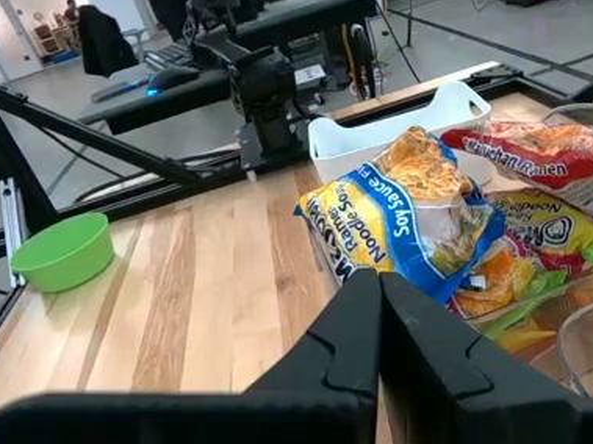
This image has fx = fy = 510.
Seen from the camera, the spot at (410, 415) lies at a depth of 3 inches.
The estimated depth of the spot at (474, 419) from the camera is 2 inches.
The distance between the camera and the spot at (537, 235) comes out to 12 inches.
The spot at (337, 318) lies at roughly 3 inches from the camera.
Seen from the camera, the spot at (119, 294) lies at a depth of 23 inches.
